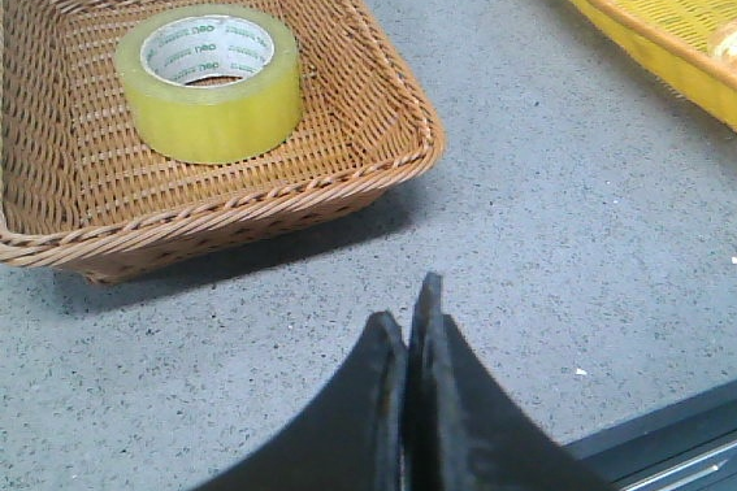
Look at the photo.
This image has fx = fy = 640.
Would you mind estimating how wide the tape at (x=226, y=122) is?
It measures about 10.3 cm.
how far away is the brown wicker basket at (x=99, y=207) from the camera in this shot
38.0 cm from the camera.
